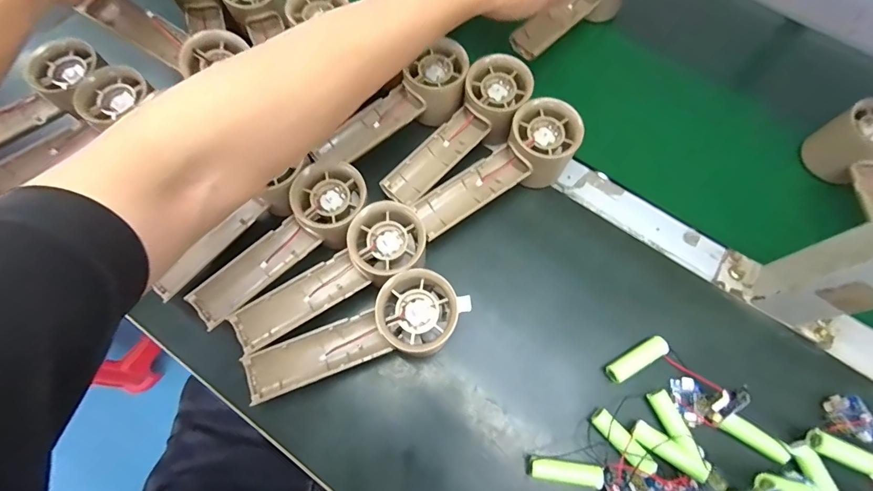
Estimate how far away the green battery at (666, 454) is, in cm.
28.6
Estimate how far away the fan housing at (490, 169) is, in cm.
35.5
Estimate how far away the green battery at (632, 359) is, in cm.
32.1
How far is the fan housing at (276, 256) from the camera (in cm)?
32.1
